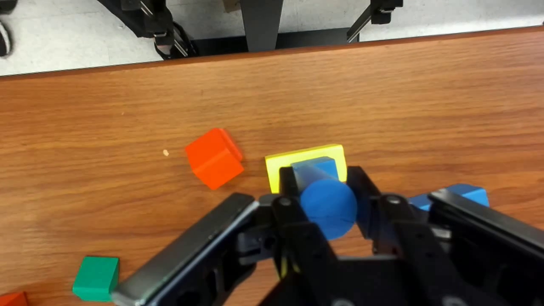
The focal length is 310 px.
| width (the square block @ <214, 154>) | 3.8 cm. |
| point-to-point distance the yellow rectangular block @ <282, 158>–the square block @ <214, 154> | 5.4 cm. |
